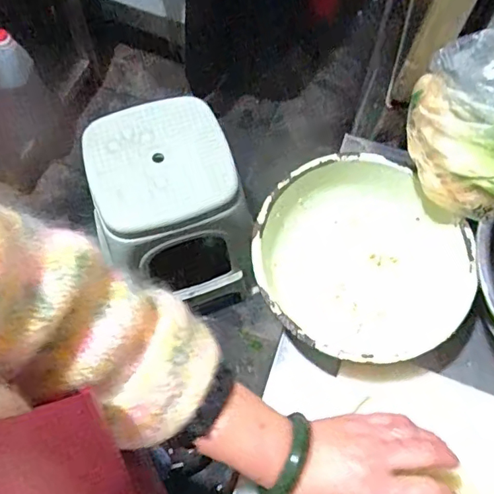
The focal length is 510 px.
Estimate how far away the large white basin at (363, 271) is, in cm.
56.8
